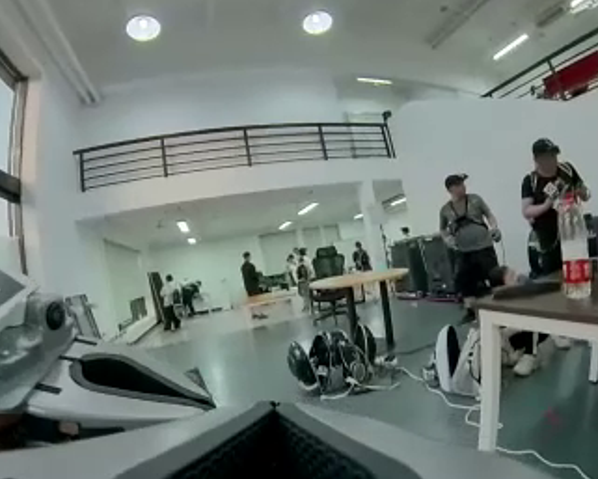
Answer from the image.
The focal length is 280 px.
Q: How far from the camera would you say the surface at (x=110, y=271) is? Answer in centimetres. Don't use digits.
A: Five hundred forty-five centimetres
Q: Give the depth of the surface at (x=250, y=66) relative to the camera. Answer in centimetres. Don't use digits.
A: Five hundred thirty-five centimetres
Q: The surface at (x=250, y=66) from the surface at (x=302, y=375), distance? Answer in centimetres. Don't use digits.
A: Five hundred eighty-one centimetres
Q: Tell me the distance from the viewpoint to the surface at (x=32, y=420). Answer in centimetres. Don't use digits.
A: Nine centimetres
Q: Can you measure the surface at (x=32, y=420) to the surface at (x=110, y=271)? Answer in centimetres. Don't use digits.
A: Six hundred seventy-four centimetres
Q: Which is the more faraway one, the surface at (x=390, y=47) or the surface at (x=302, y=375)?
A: The surface at (x=390, y=47)
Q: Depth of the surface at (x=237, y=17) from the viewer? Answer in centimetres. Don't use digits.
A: Four hundred ninety-six centimetres
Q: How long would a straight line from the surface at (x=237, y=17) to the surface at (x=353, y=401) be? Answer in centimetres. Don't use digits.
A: Six hundred seventy-one centimetres
